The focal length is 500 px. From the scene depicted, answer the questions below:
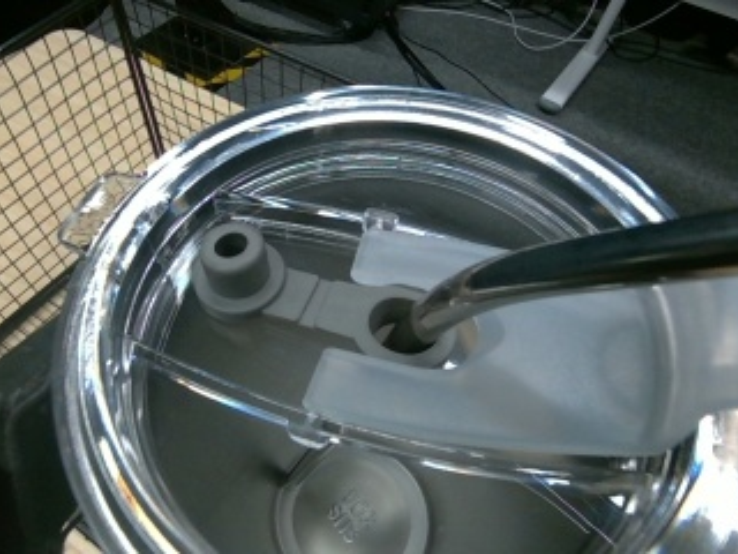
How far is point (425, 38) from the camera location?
1726 mm

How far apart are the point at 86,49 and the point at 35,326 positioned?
325 millimetres

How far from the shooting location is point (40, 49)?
477 millimetres

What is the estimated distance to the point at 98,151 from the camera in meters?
0.41

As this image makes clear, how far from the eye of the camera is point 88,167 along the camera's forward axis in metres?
0.40

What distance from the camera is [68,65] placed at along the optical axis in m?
0.47

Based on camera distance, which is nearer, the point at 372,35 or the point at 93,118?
the point at 93,118

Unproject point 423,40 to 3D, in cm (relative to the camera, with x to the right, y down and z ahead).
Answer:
(18.1, -80.1, 171.2)

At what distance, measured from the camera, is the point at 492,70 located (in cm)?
166.1

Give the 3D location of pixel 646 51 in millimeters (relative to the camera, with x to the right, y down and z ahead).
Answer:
(988, -804, 1862)

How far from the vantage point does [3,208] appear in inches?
14.10

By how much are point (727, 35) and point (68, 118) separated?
217.6 cm

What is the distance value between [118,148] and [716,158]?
171.2 cm

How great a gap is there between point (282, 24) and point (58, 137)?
144.6 cm

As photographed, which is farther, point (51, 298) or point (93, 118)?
point (93, 118)

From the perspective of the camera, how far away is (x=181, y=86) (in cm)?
46.5

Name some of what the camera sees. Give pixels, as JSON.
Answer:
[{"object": "metal straw", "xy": [628, 245]}]
